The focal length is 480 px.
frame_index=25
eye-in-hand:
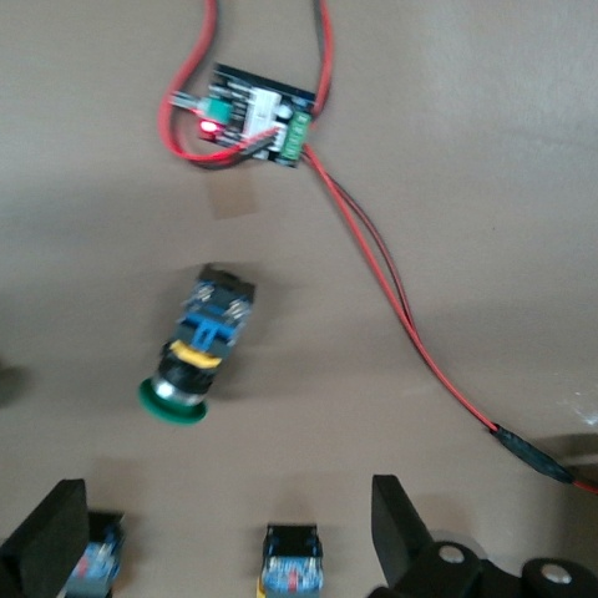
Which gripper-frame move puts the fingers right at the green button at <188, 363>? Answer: Left: 1.0 inches / up: 1.1 inches / forward: 3.0 inches.
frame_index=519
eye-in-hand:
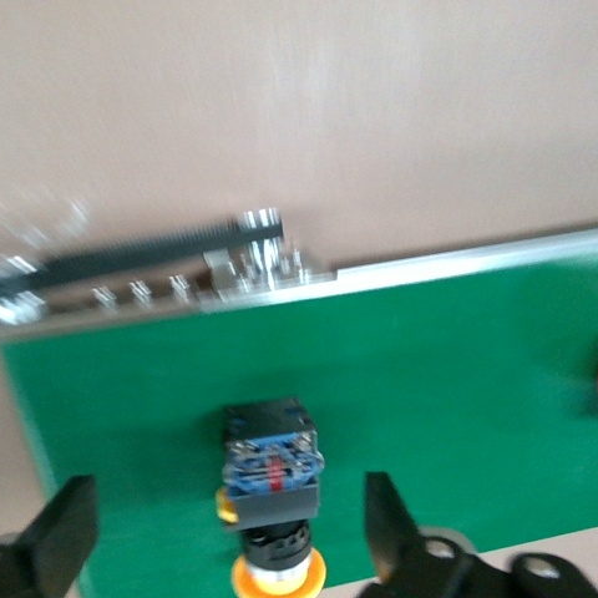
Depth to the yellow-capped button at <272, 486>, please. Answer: ~7.2 inches.
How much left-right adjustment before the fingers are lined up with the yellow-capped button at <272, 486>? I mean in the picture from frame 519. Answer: Right: 0.5 inches.
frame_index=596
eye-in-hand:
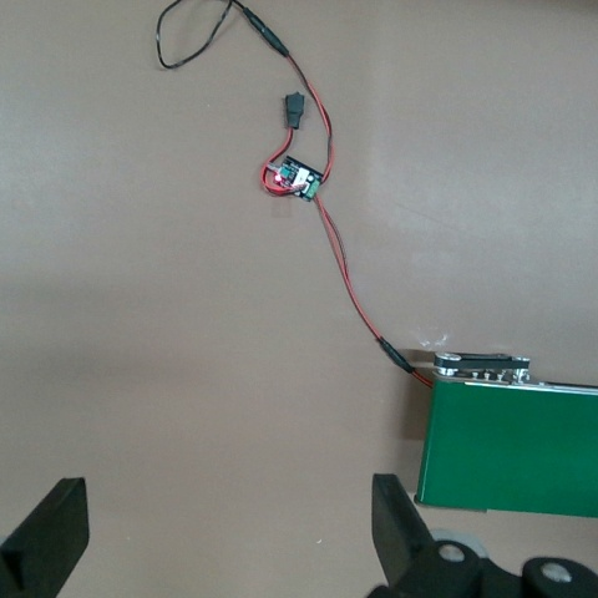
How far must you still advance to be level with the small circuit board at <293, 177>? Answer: ~16.2 inches.
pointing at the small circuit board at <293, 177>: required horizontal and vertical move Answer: Right: 1.8 inches / up: 6.8 inches.
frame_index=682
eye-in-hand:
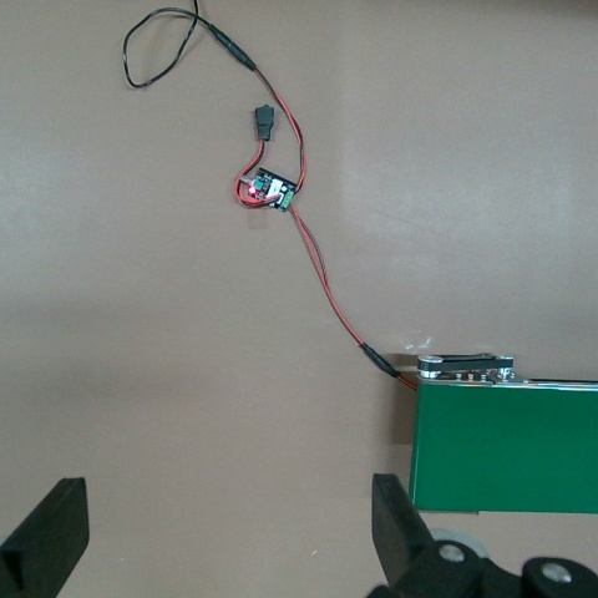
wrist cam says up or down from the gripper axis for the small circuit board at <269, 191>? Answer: Up.
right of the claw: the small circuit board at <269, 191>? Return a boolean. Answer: True
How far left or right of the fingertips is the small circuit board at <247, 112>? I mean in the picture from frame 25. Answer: Right: 0.1 inches.
